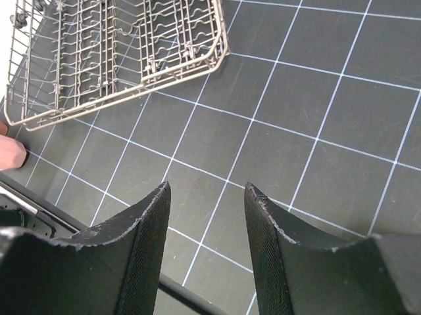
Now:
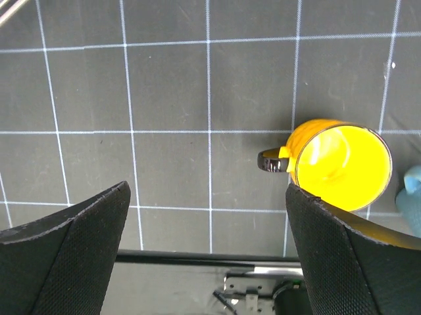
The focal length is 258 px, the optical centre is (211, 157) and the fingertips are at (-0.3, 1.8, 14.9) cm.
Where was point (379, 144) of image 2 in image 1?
out of view
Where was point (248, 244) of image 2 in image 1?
out of view
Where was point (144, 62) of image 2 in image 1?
[261, 135]
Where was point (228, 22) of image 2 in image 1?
[338, 131]
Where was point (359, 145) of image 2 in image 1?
out of view
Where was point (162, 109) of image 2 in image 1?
[259, 174]
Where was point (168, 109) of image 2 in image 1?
[263, 175]
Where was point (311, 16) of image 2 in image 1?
[411, 151]
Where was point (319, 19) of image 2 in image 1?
[418, 155]
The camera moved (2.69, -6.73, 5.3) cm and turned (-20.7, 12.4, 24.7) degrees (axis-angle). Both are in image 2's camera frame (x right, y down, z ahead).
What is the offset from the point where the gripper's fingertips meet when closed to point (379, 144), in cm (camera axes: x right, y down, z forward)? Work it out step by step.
In image 1: out of view, so can't triangulate
Depth by eye ≈ 23.9 cm
Right of the camera ≈ 15.8 cm
Down from the camera ≈ -1.2 cm
From the fingertips = (right, down, depth) - fingertips = (15.8, -1.2, 23.9) - (-0.3, 1.8, 14.9) = (16.1, -3.0, 9.0) cm
Would closing now pinch that exact spot? no
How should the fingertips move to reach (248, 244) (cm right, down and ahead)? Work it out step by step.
In image 1: out of view, so can't triangulate
Depth by eye ≈ 36.5 cm
Right of the camera = (x - centre x) * depth / focal length = (248 - 211) * 36.5 / 258 = 5.2 cm
Down from the camera = (y - centre y) * depth / focal length = (244 - 157) * 36.5 / 258 = 12.3 cm
From the fingertips = (right, down, depth) - fingertips = (5.2, 12.3, 36.5) - (-0.3, 1.8, 14.9) = (5.5, 10.5, 21.6) cm
Would closing now pinch that exact spot? no
